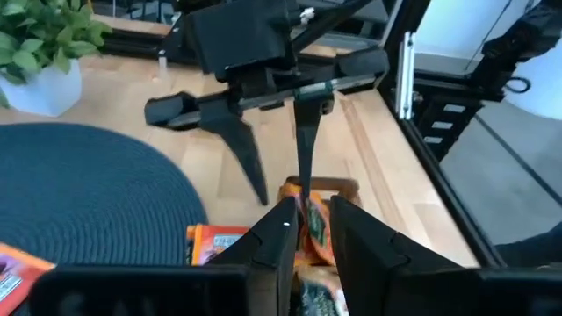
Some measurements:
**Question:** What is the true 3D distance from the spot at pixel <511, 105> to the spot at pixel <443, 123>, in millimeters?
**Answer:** Around 2664 mm.

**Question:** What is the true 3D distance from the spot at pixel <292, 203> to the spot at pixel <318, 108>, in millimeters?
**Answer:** Around 125 mm.

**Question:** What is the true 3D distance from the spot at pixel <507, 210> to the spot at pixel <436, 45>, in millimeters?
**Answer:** Around 1960 mm.

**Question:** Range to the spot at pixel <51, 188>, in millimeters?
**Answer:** That's 282 mm.

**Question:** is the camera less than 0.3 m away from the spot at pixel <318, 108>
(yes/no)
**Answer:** yes

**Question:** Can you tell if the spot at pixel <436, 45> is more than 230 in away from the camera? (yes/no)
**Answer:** no

